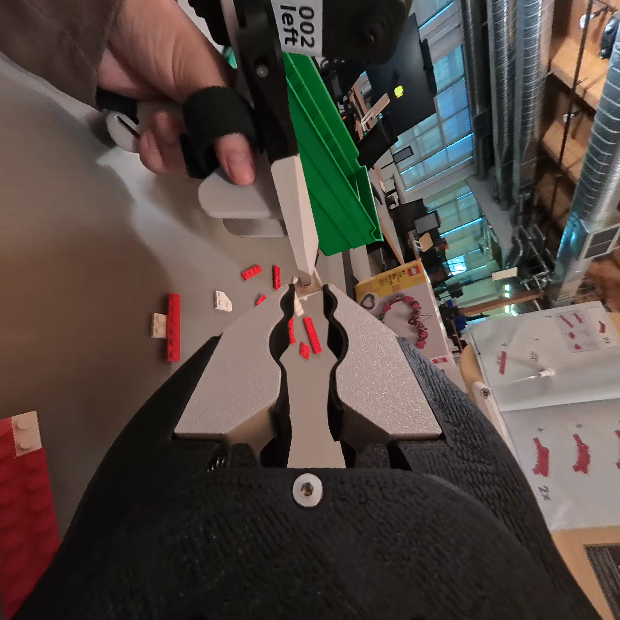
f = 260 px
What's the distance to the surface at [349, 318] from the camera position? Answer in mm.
Maybe 106 millimetres.
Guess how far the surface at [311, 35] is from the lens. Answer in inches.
6.5 inches, roughly.
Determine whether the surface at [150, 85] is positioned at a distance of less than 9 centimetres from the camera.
No
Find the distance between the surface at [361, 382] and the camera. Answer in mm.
Roughly 78 millimetres.
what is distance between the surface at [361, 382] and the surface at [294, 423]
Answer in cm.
Around 20.6 centimetres, point to point.
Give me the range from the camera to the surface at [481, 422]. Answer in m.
0.066 metres or so.
